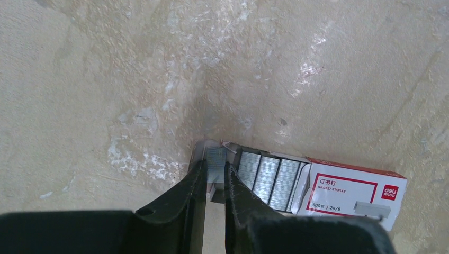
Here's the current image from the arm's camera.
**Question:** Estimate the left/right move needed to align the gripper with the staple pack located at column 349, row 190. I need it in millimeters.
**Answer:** 87mm to the right

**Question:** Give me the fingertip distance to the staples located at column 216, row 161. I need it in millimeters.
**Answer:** 4mm

